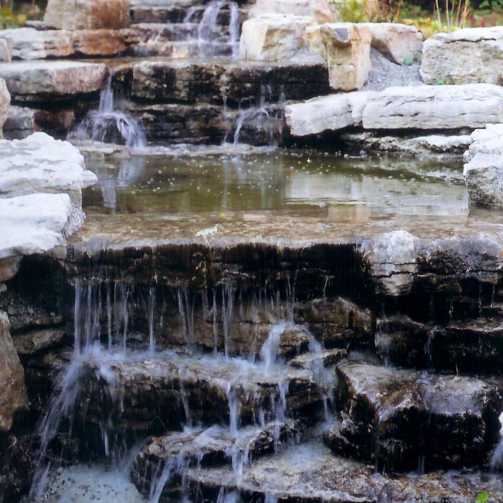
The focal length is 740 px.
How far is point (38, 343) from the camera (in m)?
4.355
